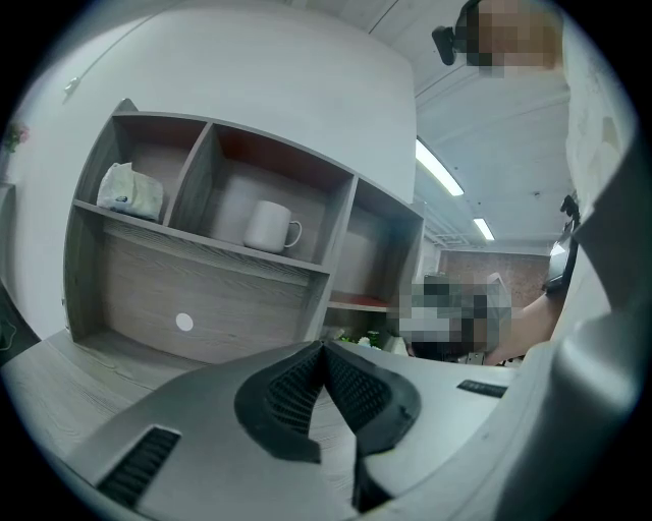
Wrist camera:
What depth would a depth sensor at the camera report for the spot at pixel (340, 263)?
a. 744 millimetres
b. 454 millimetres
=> b
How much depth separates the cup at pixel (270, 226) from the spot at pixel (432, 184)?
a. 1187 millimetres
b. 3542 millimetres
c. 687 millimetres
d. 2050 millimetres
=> d
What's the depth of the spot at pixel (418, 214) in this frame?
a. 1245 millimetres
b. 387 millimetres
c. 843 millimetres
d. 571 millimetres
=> b
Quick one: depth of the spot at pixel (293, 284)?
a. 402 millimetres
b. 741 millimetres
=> a
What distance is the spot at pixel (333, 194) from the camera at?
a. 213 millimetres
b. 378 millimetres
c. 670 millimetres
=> b
